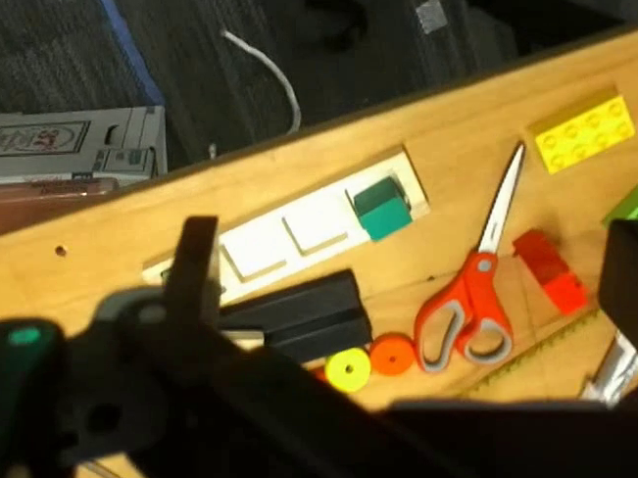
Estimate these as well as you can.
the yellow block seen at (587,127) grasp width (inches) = 1.5
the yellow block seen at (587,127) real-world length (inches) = 2.6
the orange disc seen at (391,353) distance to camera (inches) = 22.6
